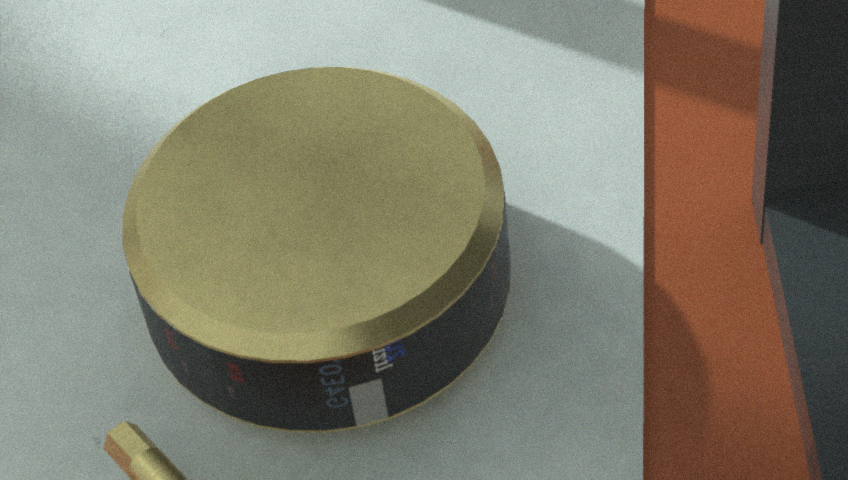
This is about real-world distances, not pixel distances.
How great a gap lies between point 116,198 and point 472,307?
4.24 inches

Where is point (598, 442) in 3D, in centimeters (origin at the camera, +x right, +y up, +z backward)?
(3.8, -4.4, -41.3)

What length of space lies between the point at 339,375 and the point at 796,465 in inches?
3.91

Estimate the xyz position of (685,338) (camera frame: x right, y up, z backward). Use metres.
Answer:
(0.059, -0.022, -0.431)

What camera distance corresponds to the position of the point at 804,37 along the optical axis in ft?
1.294

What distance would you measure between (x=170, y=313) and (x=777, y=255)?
13.5cm

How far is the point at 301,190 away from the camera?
420mm

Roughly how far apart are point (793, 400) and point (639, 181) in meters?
0.070

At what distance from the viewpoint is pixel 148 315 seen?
0.416 metres

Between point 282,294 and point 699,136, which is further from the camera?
point 699,136

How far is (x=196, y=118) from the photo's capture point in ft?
1.432

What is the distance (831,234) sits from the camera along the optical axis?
0.428 m

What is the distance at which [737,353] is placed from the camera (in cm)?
42.7

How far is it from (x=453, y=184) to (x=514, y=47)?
0.085 meters

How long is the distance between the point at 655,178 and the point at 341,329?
0.343ft

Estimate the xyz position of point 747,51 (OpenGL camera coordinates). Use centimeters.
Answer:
(8.2, 4.8, -48.6)

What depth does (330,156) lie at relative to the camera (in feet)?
1.395

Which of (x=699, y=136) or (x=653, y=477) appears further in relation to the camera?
(x=699, y=136)

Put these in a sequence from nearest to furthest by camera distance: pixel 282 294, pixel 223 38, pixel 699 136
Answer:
pixel 282 294 → pixel 699 136 → pixel 223 38

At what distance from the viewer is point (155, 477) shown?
0.396m

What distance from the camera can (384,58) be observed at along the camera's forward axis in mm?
493

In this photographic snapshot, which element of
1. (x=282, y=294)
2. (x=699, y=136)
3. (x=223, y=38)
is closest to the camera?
(x=282, y=294)
